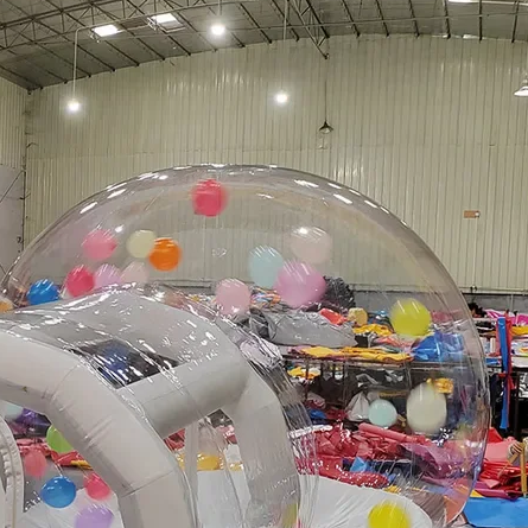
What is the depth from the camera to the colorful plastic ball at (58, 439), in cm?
314.5
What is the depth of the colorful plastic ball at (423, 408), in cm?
379.9
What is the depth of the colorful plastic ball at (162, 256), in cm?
366.8
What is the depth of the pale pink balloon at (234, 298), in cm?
355.7
